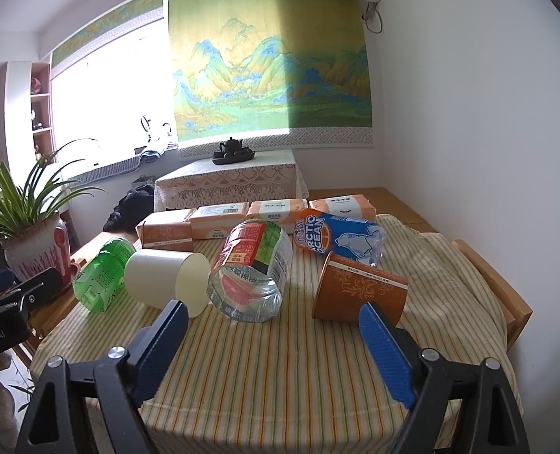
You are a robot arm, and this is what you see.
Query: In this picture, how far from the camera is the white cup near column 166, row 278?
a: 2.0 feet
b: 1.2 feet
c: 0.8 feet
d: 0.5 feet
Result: c
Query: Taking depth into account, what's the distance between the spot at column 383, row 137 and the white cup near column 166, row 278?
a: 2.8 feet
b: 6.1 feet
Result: b
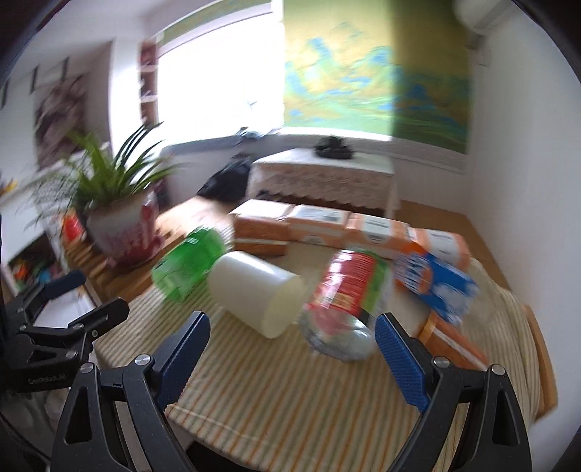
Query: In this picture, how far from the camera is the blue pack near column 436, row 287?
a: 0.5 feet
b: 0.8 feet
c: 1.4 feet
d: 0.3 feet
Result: b
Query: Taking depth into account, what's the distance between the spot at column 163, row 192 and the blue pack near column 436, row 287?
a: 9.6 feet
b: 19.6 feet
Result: a
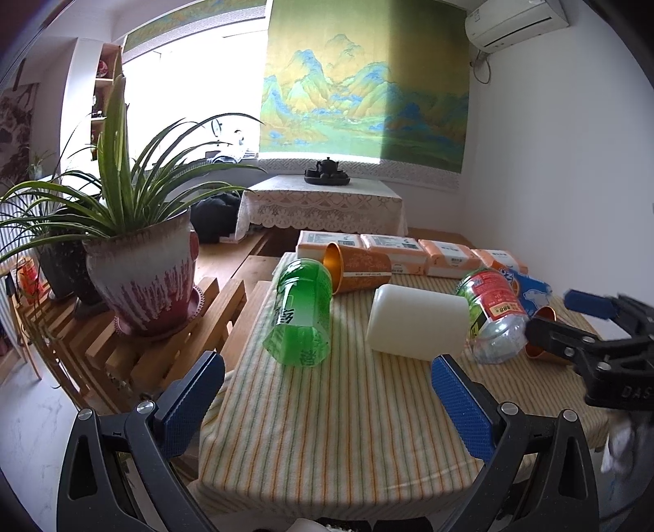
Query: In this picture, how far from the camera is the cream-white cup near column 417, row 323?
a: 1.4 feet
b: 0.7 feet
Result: b
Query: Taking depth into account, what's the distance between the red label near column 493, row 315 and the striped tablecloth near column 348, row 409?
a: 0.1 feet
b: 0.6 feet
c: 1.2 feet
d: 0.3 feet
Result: b
